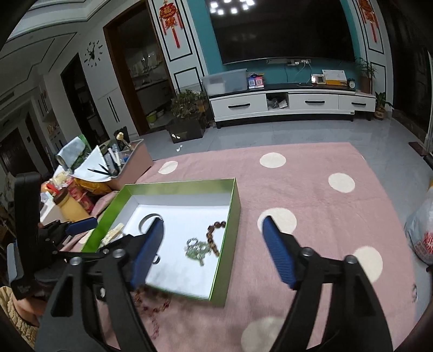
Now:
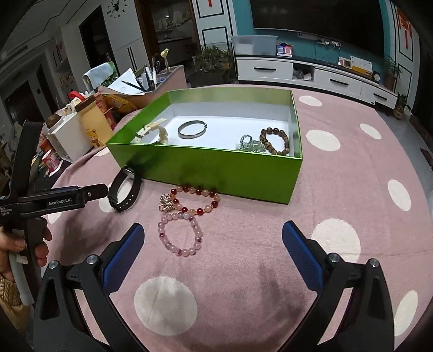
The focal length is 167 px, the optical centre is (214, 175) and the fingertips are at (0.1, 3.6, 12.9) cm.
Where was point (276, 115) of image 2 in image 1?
[226, 201]
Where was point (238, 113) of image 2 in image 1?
[190, 203]
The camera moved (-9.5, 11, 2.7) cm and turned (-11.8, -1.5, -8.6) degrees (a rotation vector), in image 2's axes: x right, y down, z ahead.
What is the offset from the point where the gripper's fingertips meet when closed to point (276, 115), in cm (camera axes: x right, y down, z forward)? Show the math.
Same point in image 1: (226, 201)
Lens distortion: too large to triangulate
Depth by eye ≈ 30.5 cm
Right of the camera ≈ 12.6 cm
Down from the camera ≈ -12.2 cm
Offset = (right, down, depth) − fingertips = (12.6, -12.2, 30.5) − (0.1, 3.6, 12.9) = (12.5, -15.8, 17.6) cm
Is that point where the fingertips would close? no
